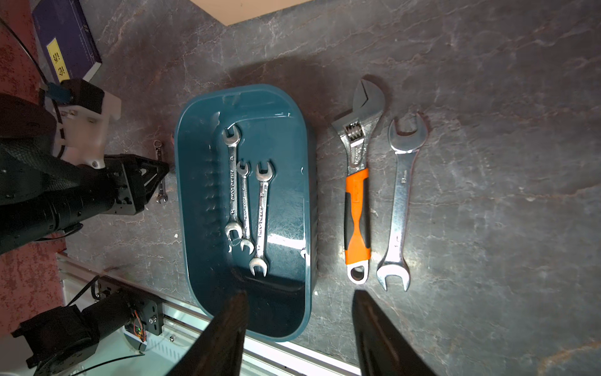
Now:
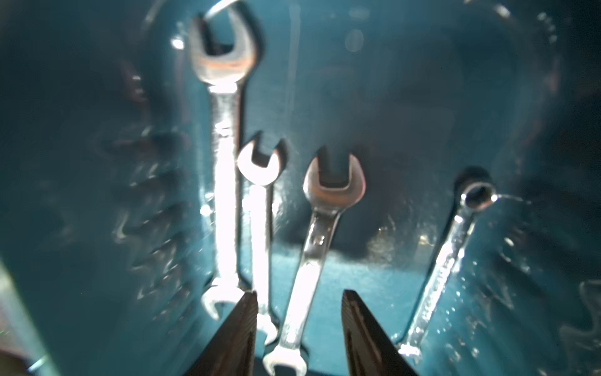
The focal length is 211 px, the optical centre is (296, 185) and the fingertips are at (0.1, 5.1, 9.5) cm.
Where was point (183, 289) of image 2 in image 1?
[217, 225]
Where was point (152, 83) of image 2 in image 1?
[213, 147]
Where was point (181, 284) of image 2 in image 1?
[216, 221]
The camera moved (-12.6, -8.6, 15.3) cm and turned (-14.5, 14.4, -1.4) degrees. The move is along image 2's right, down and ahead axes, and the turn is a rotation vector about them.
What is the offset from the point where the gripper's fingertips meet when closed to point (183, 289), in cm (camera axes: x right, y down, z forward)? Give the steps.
Same point in image 1: (217, 225)
Lens distortion: small
With the camera's turn undone = (217, 225) rotated by (14.5, -14.4, 1.4) degrees = (150, 170)
Parallax in y = 170 − 289 = -119 px
Pixels from centre = 170 − 185 = -15 px
Depth = (focal length × move down − pixels from centre × move ahead) ÷ parallax = (211 × (-8.6) − (-15) × 15.3) ÷ (-119) = (-1814.6 − (-229.5)) ÷ (-119) = -1585.1 ÷ (-119) = 13.3 cm
Right of the camera ≈ -7.1 cm
Down from the camera ≈ 6.1 cm
Offset = (right, down, depth) − fingertips = (-7.1, 6.1, 13.3) − (0.1, 5.1, 9.5) = (-7.2, 1.0, 3.8) cm
Would the fingertips close on that exact spot? no
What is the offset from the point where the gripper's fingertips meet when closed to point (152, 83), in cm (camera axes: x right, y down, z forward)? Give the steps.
Same point in image 1: (213, 147)
Lens distortion: small
With the camera's turn undone = (213, 147) rotated by (14.5, -14.4, 1.4) degrees = (133, 73)
Parallax in x = 133 − 152 = -19 px
Pixels from centre = 133 − 296 = -163 px
Depth = (focal length × move right − pixels from centre × move ahead) ÷ parallax = (211 × (-12.6) − (-163) × 15.3) ÷ (-19) = (-2658.6 − (-2493.9)) ÷ (-19) = -164.7 ÷ (-19) = 8.7 cm
Right of the camera ≈ -5.9 cm
Down from the camera ≈ -3.9 cm
Offset = (right, down, depth) − fingertips = (-5.9, -3.9, 8.7) − (0.1, 5.1, 9.5) = (-6.0, -9.0, -0.8) cm
Would the fingertips close on that exact spot? no
